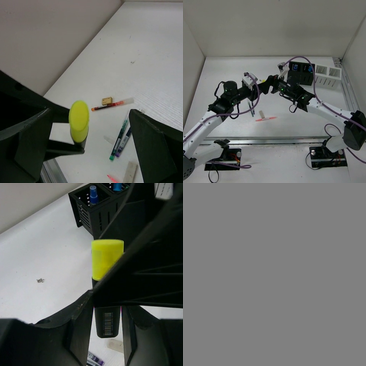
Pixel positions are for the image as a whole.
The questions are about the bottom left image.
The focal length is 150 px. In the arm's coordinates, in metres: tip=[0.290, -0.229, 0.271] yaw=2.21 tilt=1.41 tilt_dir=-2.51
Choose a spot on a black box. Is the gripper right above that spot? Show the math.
Black box: at (89, 211)
Spot straight below the gripper: (107, 293)
Error right in the picture ≈ -0.054 m
Error up in the picture ≈ 0.279 m
Picture right, in the arm's axes = (cos(yaw), sin(yaw)) = (cos(2.21), sin(2.21)) = (-0.597, 0.803)
Picture up, in the arm's axes = (-sin(yaw), cos(yaw)) = (-0.803, -0.597)
Move = error right × picture right + error up × picture up = -0.054 × (-0.597, 0.803) + 0.279 × (-0.803, -0.597) = (-0.192, -0.210) m
New position = tip + move = (0.290, -0.229) + (-0.192, -0.210) = (0.098, -0.439) m
Distance to move = √((-0.192)² + (-0.210)²) = 0.285 m
Lined up (within 0.02 m)? 0.285 ≥ 0.02, so no
